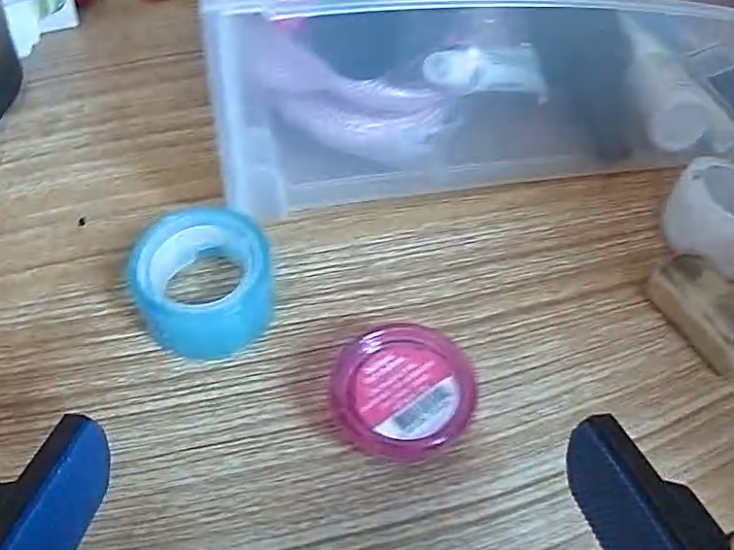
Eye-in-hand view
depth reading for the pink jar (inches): 5
